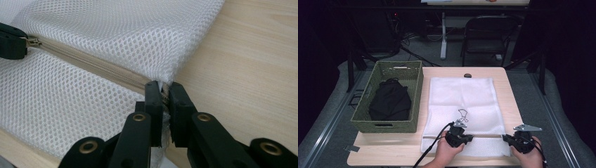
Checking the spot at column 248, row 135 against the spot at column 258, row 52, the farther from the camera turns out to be the spot at column 258, row 52.
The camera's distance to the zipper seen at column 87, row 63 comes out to six inches.
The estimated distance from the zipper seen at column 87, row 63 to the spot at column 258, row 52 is seven inches.
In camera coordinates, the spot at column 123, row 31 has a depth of five inches.
